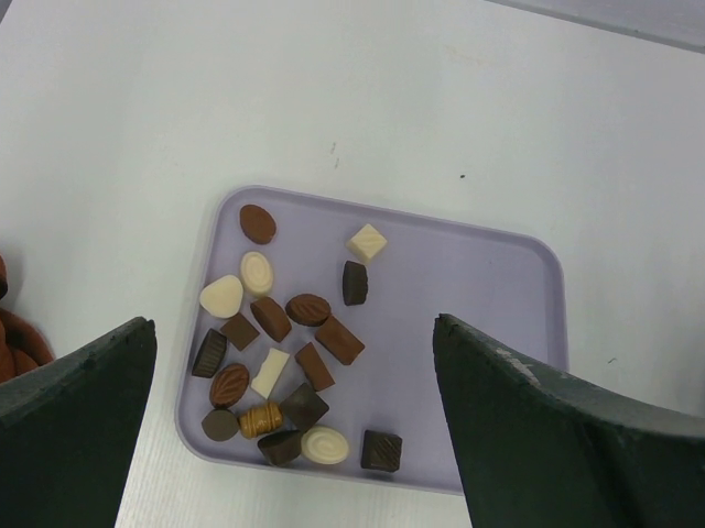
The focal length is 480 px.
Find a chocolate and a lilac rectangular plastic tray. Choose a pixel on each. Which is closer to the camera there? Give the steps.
Chocolate: at (335, 338), depth ≈ 36.3 cm
Lilac rectangular plastic tray: at (478, 274), depth ≈ 41.7 cm
Compare the depths: 36.3 < 41.7
Closer to the camera: chocolate
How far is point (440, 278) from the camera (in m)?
0.410
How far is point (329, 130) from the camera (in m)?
0.447
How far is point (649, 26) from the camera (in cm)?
56.4
